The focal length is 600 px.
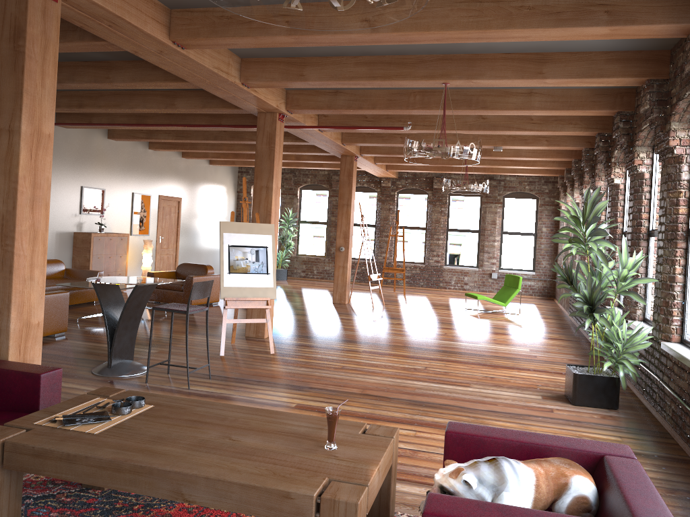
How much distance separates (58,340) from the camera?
7.29 metres

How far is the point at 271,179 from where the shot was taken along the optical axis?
8.11m

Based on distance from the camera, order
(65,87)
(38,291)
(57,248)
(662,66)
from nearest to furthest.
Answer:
(38,291) → (662,66) → (65,87) → (57,248)

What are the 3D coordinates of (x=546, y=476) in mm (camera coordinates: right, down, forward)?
(834, 1021, 2474)

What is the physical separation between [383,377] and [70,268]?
278 inches

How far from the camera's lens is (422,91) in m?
7.61

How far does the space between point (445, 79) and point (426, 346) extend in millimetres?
3810

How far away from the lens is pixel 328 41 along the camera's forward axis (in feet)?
16.5

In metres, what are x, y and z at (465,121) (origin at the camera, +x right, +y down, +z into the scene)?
(1.80, -1.63, 8.91)

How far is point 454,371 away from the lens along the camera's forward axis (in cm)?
682

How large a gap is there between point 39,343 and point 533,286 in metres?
14.0

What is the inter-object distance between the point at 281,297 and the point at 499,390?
739 centimetres

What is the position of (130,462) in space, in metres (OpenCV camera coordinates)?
(-0.87, 0.94, 2.42)

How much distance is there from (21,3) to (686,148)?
5.46 meters

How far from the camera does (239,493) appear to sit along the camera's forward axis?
7.55 ft

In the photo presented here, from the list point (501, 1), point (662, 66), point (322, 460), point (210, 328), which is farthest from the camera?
point (210, 328)

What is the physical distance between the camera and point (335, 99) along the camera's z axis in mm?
7897

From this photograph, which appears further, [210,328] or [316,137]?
[316,137]

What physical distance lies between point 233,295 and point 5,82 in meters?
3.78

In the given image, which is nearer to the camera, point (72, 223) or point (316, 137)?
point (316, 137)

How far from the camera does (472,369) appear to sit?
6.94 metres

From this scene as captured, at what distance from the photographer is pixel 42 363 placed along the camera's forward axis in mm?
6105
